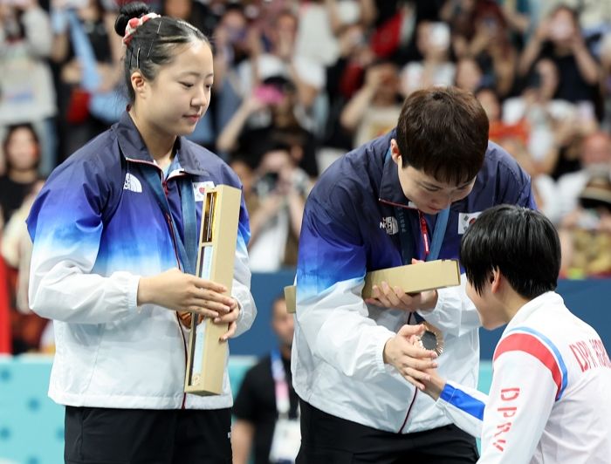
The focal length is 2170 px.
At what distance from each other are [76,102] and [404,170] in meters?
9.90

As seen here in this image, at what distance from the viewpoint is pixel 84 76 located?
1627 centimetres

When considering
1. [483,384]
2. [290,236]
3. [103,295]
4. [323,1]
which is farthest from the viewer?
[323,1]

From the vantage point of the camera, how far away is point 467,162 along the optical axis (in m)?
6.26

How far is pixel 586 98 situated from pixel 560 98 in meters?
0.20

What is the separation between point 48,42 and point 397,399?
33.4ft

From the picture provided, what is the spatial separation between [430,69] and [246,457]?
6777mm

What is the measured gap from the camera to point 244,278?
23.1ft

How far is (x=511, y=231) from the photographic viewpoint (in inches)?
230

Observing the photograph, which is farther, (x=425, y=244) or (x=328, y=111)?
(x=328, y=111)

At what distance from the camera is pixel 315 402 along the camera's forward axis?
712 cm

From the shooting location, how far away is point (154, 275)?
6445 mm

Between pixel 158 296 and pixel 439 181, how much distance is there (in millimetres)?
891

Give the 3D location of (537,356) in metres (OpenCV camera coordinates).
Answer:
(0.59, 0.32, 5.51)

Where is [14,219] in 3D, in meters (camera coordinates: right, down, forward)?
(-1.97, -0.09, 14.63)

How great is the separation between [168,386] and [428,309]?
2.94 ft

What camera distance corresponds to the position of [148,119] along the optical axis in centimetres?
665

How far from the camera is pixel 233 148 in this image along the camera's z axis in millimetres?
16000

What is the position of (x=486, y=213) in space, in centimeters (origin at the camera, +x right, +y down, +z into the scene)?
(50, -5, 603)

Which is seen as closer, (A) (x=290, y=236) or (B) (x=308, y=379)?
(B) (x=308, y=379)

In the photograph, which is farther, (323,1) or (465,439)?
(323,1)

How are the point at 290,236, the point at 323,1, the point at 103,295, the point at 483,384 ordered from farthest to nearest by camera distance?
the point at 323,1 → the point at 290,236 → the point at 483,384 → the point at 103,295

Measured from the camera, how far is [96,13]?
650 inches
